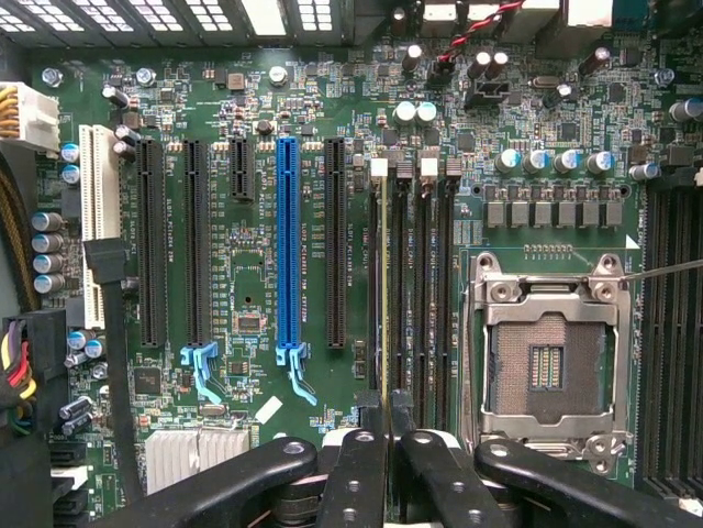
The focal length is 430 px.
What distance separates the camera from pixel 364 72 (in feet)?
0.626

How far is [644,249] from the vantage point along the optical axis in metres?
0.194

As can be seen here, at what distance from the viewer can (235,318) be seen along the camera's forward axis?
197mm

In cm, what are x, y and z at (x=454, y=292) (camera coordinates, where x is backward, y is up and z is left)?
(-19.5, -1.0, -4.7)

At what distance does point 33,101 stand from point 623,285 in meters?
0.265

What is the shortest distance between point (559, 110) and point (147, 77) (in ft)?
0.604

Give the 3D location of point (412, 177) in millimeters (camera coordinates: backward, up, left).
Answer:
(-173, 37, -25)

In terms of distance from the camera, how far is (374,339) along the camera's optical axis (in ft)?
0.641

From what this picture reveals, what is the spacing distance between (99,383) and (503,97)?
0.221m

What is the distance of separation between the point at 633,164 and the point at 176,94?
20.7cm

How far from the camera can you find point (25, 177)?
187 mm

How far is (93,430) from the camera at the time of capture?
0.657ft

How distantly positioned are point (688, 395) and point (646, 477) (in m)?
0.042

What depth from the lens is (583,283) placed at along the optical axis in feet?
0.630

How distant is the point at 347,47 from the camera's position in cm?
19.0

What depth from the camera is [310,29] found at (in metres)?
0.176

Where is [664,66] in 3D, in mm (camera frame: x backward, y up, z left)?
(-191, 90, -140)

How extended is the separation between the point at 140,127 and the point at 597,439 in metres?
0.250
